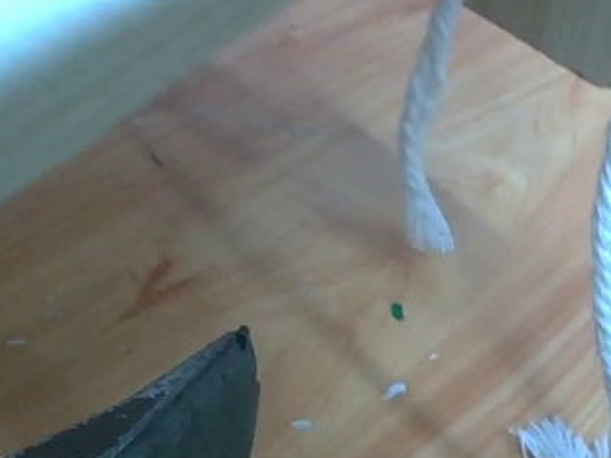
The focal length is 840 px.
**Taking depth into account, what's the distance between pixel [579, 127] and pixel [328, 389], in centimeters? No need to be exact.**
14cm

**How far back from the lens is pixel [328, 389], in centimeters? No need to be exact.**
22cm

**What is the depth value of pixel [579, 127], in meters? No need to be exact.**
0.29m

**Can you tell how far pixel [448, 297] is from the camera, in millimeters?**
241mm

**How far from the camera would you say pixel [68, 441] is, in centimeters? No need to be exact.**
10cm

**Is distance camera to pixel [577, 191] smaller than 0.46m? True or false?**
True

